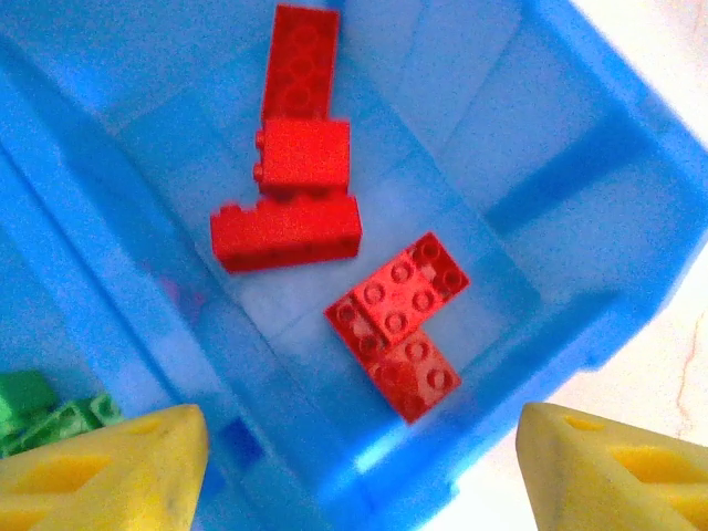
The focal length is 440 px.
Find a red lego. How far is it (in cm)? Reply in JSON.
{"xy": [303, 152], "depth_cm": 19.1}
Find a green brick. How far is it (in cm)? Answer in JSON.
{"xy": [25, 392], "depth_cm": 18.0}
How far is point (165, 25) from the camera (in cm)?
18.0
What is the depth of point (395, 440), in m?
0.20
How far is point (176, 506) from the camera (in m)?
0.08
